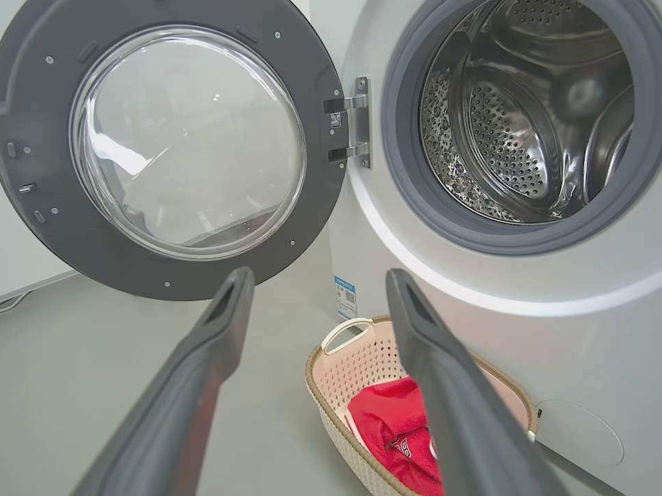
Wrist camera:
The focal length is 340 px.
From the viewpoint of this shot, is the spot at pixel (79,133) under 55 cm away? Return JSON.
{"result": true}
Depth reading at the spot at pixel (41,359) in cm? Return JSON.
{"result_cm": 79.8}
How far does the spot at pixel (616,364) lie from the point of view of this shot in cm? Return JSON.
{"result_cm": 40.4}
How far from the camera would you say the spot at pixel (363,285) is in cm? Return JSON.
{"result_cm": 72.1}
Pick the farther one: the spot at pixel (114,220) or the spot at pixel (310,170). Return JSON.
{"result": "spot at pixel (310,170)"}
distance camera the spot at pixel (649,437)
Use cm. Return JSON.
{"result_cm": 40.3}
